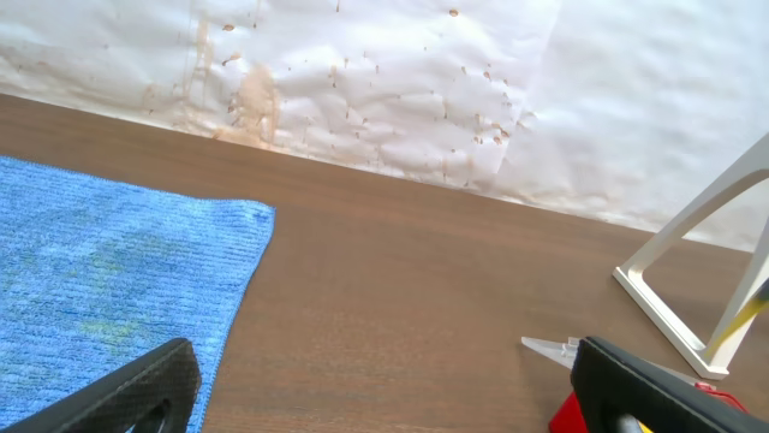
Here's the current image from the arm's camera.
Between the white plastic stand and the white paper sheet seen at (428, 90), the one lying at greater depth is the white paper sheet.
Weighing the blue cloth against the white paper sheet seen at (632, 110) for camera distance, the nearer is the blue cloth.
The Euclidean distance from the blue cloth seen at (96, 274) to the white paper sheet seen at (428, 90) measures 45.8 cm.
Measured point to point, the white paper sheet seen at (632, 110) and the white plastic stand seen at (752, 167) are 23.9 cm apart.
